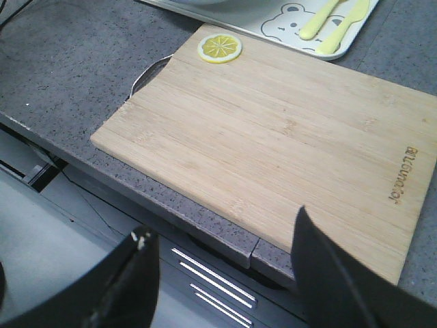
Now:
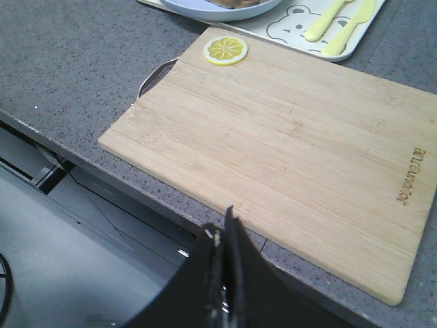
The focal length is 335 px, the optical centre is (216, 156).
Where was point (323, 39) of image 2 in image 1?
[317, 38]
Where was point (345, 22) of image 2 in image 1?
[340, 21]
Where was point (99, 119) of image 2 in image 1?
[91, 117]
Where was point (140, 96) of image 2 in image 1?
[133, 94]
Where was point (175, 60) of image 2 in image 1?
[169, 57]
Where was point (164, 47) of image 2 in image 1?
[158, 44]
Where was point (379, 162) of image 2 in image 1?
[371, 161]
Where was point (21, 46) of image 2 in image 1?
[13, 42]
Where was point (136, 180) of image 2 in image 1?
[128, 178]
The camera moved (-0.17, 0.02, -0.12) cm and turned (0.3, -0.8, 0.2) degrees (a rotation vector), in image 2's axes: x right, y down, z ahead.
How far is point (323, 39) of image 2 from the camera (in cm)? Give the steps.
Match in image 1: (317, 38)
Lens distortion: small
With the camera's turn undone = (317, 38) rotated by (-0.3, 0.8, -0.2) degrees = (322, 39)
Disparity in x = 322 - 323 = -1 px, too small to triangulate
Estimated depth: about 46.3 cm
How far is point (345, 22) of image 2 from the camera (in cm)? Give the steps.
Match in image 1: (340, 21)
Lens distortion: small
With the camera's turn undone = (340, 21) rotated by (-0.3, 0.8, -0.2) degrees = (345, 22)
Disparity in x = 345 - 345 = 0 px, too small to triangulate
Estimated depth: about 48.1 cm
